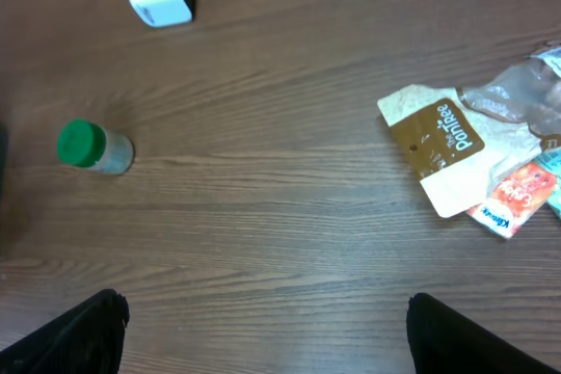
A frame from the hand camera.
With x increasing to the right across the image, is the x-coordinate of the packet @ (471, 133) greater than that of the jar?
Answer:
Yes.
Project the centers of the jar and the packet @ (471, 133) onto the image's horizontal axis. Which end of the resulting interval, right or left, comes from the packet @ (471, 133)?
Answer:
Right.
